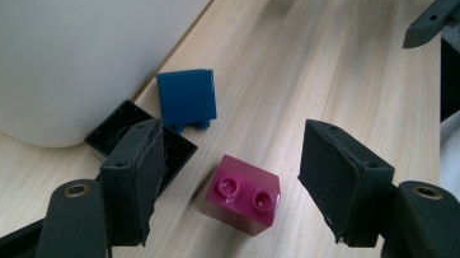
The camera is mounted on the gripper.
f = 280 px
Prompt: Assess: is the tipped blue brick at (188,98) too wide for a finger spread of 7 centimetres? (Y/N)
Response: N.

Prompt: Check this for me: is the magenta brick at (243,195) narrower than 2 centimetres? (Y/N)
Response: N.

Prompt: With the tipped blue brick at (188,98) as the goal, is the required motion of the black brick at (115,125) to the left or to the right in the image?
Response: Right.

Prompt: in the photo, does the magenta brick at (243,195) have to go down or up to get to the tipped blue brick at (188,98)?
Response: Up.

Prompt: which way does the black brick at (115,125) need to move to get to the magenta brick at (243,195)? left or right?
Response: Right.

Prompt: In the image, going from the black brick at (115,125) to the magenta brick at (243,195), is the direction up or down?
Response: Down.

